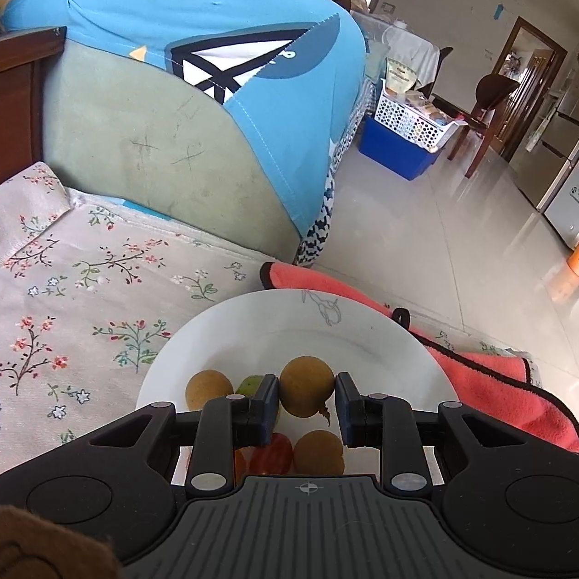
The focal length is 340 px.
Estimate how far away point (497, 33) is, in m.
2.934
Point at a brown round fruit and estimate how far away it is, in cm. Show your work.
Pixel: (307, 385)
Endpoints: (303, 418), (309, 356)
Size in the image = sqrt((309 - 303)**2 + (418 - 356)**2) = 62 px
Actual size ~ 2.7 cm
Distance = focal length * actual size / size in the image = 340 * 2.7 / 62 = 14.8 cm
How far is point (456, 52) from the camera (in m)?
3.232
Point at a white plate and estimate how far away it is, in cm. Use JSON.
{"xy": [355, 332], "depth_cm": 24.7}
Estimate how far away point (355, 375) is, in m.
0.230
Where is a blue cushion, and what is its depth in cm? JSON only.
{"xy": [236, 61], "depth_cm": 21.3}
